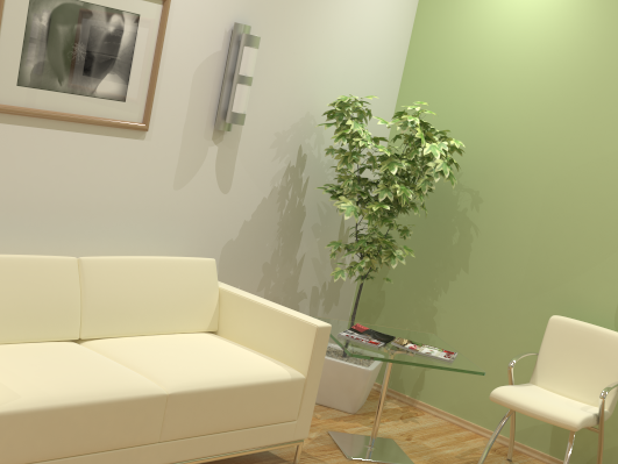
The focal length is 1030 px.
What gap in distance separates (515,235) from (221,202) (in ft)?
5.85

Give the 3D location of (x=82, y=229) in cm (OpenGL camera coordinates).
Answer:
(-114, 1, -512)

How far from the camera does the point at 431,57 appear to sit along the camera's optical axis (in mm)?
6702

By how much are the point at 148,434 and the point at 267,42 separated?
8.13 feet

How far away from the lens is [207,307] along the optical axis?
536 cm

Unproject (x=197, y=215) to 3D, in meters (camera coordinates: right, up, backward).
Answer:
(-0.62, 0.09, -5.72)

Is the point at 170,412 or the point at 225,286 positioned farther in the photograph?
the point at 225,286

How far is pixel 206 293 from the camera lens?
17.6ft

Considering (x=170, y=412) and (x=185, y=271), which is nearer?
(x=170, y=412)

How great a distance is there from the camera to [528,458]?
20.1 feet

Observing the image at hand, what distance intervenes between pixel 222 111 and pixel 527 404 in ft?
7.31

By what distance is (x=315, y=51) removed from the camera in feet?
20.2

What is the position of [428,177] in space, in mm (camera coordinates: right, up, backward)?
(696, 318, -6156)

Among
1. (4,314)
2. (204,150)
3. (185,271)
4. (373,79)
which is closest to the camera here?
(4,314)

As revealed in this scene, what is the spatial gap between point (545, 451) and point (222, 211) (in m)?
2.34

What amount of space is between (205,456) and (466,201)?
266 centimetres

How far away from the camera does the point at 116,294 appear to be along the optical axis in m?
4.88

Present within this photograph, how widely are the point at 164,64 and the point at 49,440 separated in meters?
2.18

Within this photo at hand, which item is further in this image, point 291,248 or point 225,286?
point 291,248

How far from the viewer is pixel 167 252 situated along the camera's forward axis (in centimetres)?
561

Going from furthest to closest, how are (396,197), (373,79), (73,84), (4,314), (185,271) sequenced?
(373,79) → (396,197) → (185,271) → (73,84) → (4,314)

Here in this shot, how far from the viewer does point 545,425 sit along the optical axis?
20.1 feet

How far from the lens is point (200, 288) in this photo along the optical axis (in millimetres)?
5325
